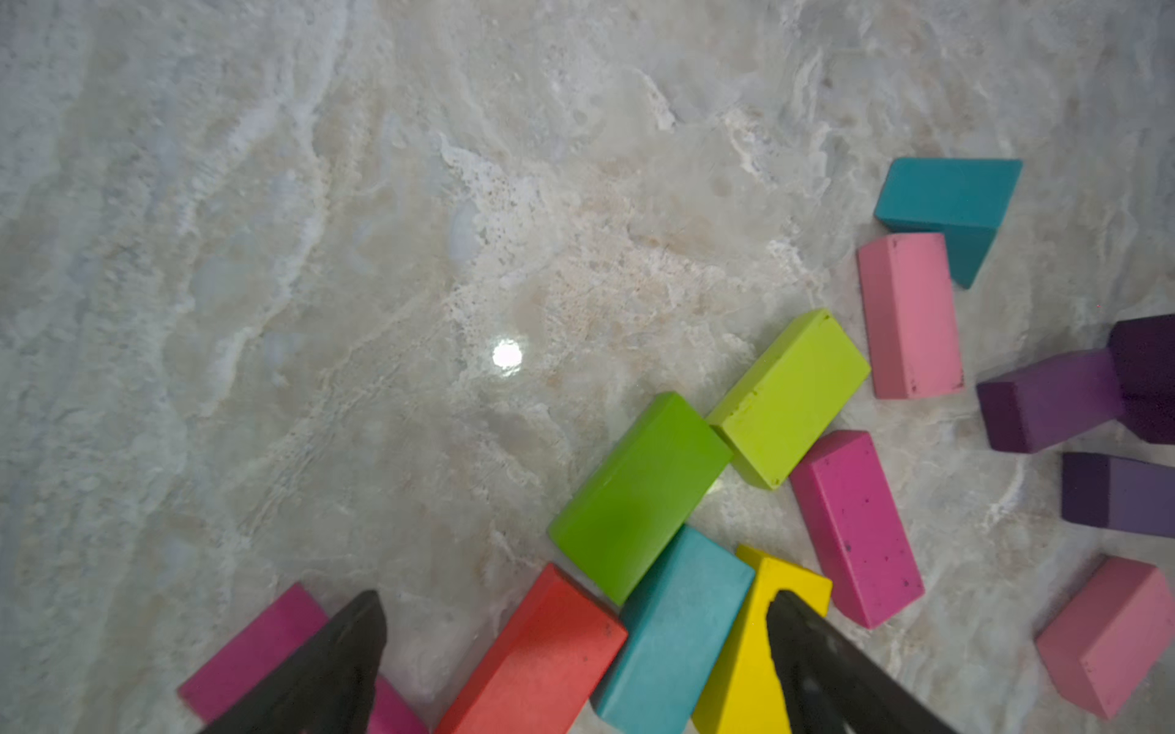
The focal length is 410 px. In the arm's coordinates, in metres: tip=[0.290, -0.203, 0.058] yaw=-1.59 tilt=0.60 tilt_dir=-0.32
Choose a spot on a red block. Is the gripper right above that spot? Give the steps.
Red block: pixel (540, 655)
Going straight down, the gripper lands at: (554, 552)
Offset right in the image ≈ -0.005 m
Offset up in the image ≈ -0.026 m
Image right, in the arm's axes = (cos(yaw), sin(yaw)) = (cos(-1.59), sin(-1.59)) = (-0.019, -1.000)
Image up, in the arm's axes = (-sin(yaw), cos(yaw)) = (1.000, -0.019)
Move = offset right × image right + offset up × image up = -0.005 × (-0.019, -1.000) + (-0.026) × (1.000, -0.019) = (-0.026, 0.005) m
Goal = tip + move = (0.290, -0.203) + (-0.026, 0.005) = (0.264, -0.198) m
Distance to move = √((-0.026)² + 0.005²) = 0.026 m
Lined up (within 0.02 m)? 0.026 ≥ 0.02, so no
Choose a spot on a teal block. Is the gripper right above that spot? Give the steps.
Teal block: pixel (680, 629)
Going straight down, the gripper lands at: (554, 552)
Offset right in the image ≈ 0.040 m
Offset up in the image ≈ -0.024 m
Image right, in the arm's axes = (cos(yaw), sin(yaw)) = (cos(-1.59), sin(-1.59)) = (-0.019, -1.000)
Image up, in the arm's axes = (-sin(yaw), cos(yaw)) = (1.000, -0.019)
Move = offset right × image right + offset up × image up = 0.040 × (-0.019, -1.000) + (-0.024) × (1.000, -0.019) = (-0.025, -0.040) m
Goal = tip + move = (0.290, -0.203) + (-0.025, -0.040) = (0.265, -0.243) m
Distance to move = √((-0.025)² + (-0.040)²) = 0.047 m
Lined up (within 0.02 m)? 0.047 ≥ 0.02, so no
